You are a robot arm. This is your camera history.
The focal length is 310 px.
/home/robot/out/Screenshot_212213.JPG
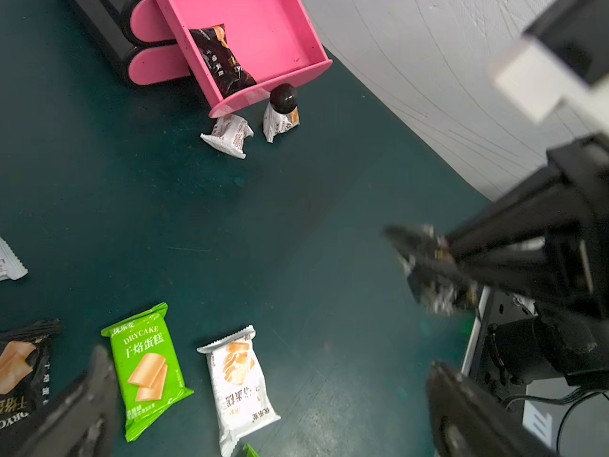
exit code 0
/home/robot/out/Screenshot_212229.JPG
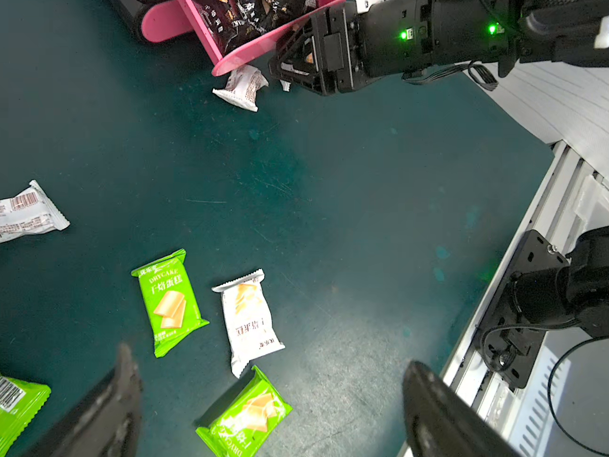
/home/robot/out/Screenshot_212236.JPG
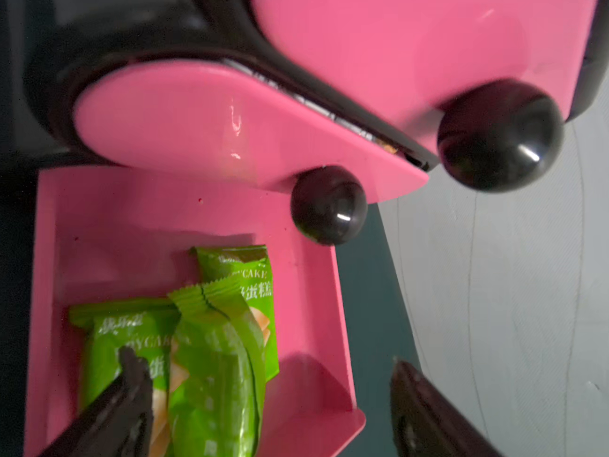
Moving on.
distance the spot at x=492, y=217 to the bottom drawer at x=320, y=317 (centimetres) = 28.4
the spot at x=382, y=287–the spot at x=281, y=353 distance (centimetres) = 19.5
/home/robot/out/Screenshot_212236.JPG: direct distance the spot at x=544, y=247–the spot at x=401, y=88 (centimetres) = 37.9
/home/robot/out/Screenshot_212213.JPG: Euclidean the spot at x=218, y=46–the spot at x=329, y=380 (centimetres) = 32.0
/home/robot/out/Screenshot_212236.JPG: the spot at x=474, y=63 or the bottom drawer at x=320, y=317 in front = spot at x=474, y=63
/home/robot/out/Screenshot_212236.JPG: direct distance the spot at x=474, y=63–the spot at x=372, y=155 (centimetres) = 3.9
